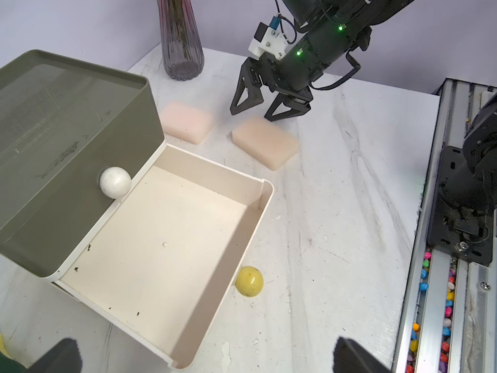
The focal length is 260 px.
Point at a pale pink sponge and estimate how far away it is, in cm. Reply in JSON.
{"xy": [268, 143], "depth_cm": 50.7}
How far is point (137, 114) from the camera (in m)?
0.27
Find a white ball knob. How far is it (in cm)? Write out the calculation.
Position in the image: (116, 183)
Edges: (99, 183), (131, 183)
Span in pixels = 131 - 99 = 32 px
Real span ≈ 2.9 cm
Distance = focal length * real span / span in pixels = 260 * 2.9 / 32 = 23.6 cm
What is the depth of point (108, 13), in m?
0.64
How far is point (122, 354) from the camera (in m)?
0.34
